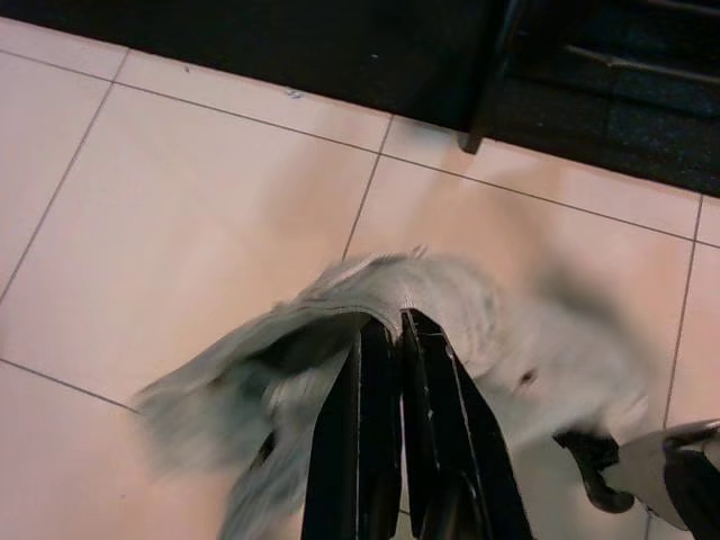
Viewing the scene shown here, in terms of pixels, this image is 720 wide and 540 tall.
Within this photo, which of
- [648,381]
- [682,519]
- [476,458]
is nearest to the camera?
[476,458]

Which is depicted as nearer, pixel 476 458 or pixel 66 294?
pixel 476 458

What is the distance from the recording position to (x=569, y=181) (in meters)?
0.75

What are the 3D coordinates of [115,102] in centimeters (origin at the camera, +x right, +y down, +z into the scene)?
(-46.0, -31.3, 83.9)

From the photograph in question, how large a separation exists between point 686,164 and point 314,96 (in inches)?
25.19

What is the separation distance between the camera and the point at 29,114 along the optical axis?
84.0cm

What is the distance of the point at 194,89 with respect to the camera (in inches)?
33.05

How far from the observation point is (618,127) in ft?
2.52

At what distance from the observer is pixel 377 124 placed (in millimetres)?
800

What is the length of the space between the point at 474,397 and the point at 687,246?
807 mm

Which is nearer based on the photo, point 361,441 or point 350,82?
point 361,441

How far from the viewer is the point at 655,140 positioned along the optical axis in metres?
0.76

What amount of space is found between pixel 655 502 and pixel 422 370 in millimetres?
517

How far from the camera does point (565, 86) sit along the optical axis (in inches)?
31.20

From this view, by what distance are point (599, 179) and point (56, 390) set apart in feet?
3.10

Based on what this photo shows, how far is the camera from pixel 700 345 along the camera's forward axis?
672 mm

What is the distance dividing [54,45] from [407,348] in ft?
3.57

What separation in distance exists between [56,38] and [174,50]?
24.2 cm

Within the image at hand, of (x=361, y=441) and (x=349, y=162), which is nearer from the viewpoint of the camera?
(x=361, y=441)

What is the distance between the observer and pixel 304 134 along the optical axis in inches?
31.55

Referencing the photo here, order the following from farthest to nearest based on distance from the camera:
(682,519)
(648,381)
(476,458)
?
(648,381), (682,519), (476,458)

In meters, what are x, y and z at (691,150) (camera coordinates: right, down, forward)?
(0.540, -0.200, 0.746)

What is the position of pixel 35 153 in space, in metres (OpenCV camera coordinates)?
(-0.596, -0.215, 0.822)
